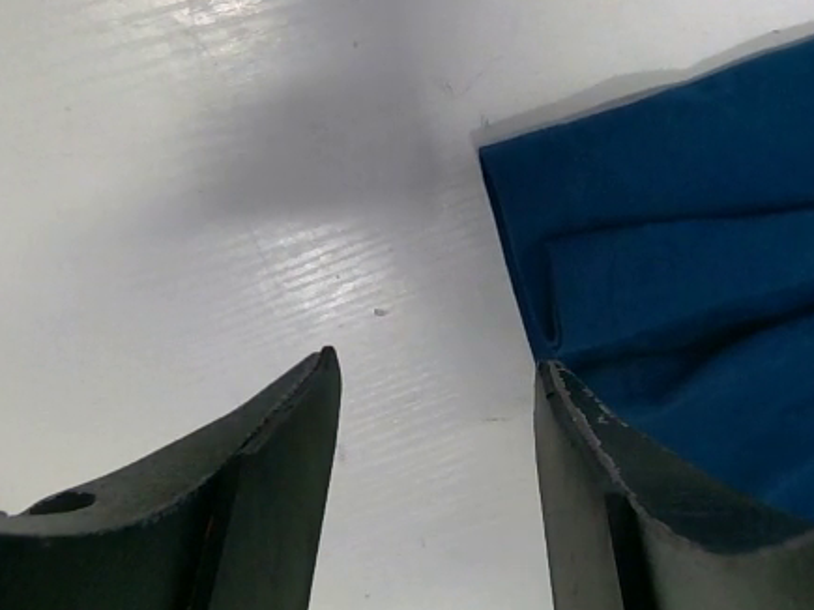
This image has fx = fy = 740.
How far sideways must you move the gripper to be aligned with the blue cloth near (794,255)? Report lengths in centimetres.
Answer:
11.2 cm to the right
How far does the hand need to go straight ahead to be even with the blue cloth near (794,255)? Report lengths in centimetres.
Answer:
~7.9 cm
